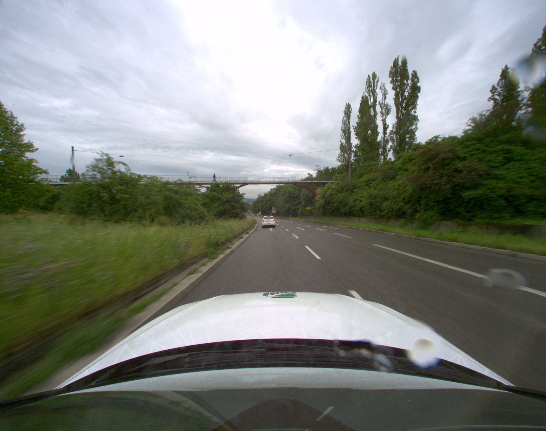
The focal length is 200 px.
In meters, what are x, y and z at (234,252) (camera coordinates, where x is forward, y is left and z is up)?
(8.42, 1.75, -1.57)

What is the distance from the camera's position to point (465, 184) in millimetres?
10602

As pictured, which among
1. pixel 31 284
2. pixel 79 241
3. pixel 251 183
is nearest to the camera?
pixel 31 284

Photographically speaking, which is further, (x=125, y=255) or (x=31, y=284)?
(x=125, y=255)

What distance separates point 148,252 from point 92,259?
1180 mm

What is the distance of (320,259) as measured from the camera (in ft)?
22.5

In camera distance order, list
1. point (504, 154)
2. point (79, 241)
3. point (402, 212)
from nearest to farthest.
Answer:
point (79, 241)
point (504, 154)
point (402, 212)

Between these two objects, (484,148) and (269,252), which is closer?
(269,252)

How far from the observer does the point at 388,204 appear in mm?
16716

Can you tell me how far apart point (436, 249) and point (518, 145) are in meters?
8.29

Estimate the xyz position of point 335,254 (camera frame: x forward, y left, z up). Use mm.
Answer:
(7693, -2205, -1503)

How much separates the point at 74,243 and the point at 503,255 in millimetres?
12606

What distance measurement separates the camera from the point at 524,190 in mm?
9318

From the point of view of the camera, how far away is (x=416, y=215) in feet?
45.6

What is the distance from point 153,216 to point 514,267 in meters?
13.0

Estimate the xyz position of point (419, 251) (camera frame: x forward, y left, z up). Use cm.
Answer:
(801, -561, -143)

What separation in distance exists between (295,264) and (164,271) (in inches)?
142

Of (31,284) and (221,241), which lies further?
(221,241)

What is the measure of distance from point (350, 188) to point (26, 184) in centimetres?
3823

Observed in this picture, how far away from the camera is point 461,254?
7163 mm

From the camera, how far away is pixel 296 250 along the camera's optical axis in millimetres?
8851

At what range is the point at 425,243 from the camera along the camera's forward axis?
978 centimetres

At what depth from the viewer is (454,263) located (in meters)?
6.08
